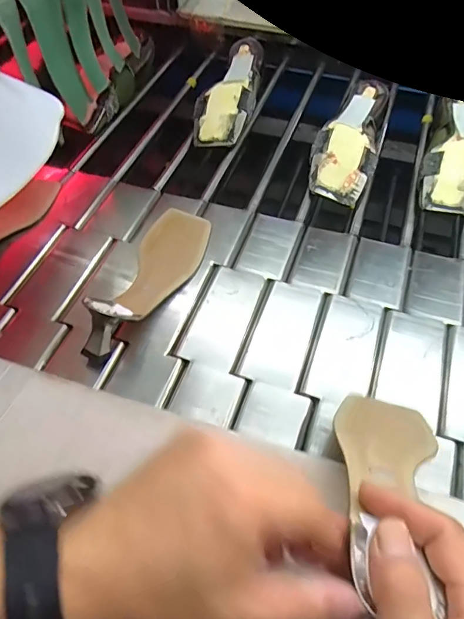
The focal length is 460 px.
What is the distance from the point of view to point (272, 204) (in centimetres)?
104.6

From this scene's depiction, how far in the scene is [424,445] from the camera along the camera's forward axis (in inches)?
13.52

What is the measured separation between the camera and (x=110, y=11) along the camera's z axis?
0.631m

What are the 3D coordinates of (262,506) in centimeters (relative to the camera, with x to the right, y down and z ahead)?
(1.3, 8.6, 20.3)

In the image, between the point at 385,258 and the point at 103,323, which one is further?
the point at 385,258

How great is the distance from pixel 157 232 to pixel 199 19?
48.7 centimetres

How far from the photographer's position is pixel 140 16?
2.583 ft

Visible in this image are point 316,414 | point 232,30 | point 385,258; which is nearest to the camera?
point 316,414

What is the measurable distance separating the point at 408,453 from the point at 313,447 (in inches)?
3.80

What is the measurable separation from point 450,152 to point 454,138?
21mm

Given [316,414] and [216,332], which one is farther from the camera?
[216,332]

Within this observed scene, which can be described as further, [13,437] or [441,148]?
[441,148]

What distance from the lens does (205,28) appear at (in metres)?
0.814

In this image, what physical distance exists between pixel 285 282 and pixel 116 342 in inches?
7.59

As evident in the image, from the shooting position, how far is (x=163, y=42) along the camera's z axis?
0.814 meters

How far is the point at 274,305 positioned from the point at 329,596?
316 millimetres

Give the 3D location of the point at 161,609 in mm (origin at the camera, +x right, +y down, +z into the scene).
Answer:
(-31, 131, 203)

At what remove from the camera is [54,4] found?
0.531m

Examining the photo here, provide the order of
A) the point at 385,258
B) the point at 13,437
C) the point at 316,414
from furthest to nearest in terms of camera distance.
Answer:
the point at 385,258
the point at 316,414
the point at 13,437

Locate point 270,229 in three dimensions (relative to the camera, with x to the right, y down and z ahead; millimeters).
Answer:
(47, -98, 565)

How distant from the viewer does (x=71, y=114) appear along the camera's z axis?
24.08 inches

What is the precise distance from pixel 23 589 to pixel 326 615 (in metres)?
0.134

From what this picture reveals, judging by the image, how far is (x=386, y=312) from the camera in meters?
0.491
